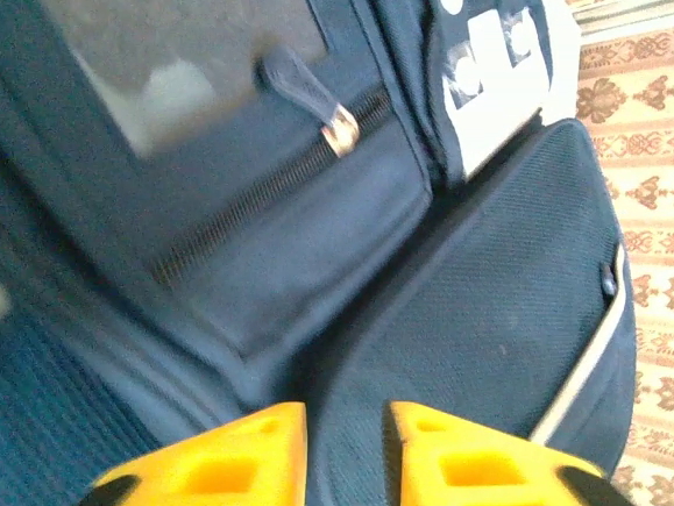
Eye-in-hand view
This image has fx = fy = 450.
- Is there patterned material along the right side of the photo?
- Yes, there is patterned material along the right side.
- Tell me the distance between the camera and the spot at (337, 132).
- 14.5 cm.
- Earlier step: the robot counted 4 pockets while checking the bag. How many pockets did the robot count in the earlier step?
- The robot counted 4 pockets.
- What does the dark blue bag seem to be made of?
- Woven fabric
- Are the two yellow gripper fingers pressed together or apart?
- Apart, with a gap
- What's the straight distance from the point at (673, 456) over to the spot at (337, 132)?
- 72.4 cm.
